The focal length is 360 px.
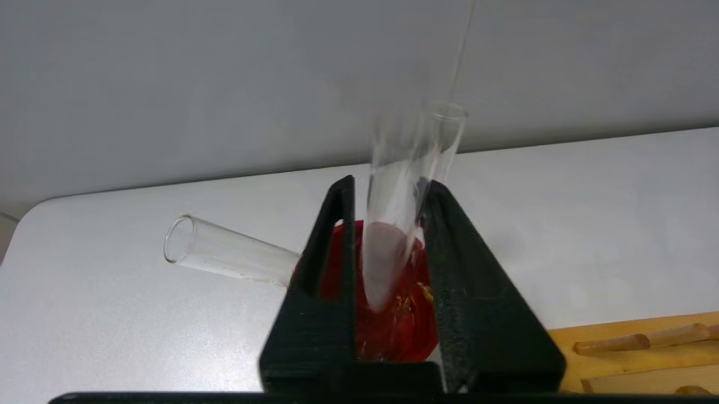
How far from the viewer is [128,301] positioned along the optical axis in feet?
0.92

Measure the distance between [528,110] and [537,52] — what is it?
2.36 inches

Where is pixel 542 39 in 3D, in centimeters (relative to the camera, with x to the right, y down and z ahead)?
(12.3, -10.6, 23.8)

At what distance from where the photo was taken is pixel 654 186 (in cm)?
30.0

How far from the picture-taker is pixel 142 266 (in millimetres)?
292

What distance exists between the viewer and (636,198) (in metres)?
0.29

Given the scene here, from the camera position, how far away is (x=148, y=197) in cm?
32.4

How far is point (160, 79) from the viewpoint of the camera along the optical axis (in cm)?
23.3

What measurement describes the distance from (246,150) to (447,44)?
0.580 feet

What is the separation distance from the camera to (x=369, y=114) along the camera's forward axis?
0.28m

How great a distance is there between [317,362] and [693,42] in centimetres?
33.6

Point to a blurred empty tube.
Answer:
(406, 185)

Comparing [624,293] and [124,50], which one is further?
[624,293]

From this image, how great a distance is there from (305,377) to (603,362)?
0.798 feet

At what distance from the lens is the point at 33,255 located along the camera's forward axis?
30.3cm

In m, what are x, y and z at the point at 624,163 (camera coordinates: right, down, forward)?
(0.233, -0.031, 0.311)

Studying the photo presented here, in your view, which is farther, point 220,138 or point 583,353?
point 220,138

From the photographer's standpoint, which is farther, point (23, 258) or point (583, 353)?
point (23, 258)
